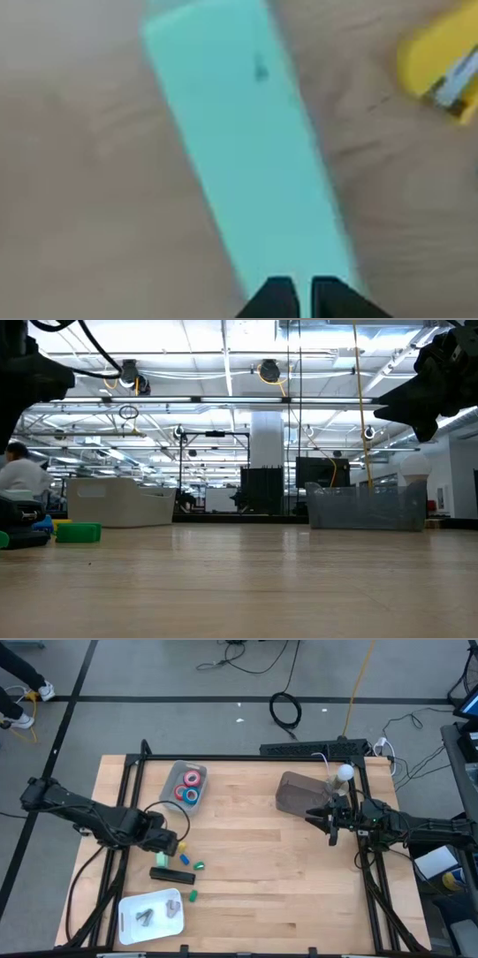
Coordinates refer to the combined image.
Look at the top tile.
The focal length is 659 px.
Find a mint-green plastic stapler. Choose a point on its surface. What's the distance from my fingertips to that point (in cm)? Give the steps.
Where the fingertips would meet: pixel (301, 299), depth ≈ 11.0 cm
Mint-green plastic stapler: pixel (252, 118), depth ≈ 14.4 cm
Ahead = object depth - fingertip depth = 14.4 - 11.0 = 3.4 cm
Right of the fingertips ≈ -0.7 cm
Down from the fingertips ≈ -3.4 cm
Total distance = √(ahead² + right² + down²) = √(3.4² + (-0.7)² + (-3.4)²) = 4.9 cm
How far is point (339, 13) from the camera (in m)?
0.189
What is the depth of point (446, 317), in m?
0.213
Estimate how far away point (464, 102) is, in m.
0.181
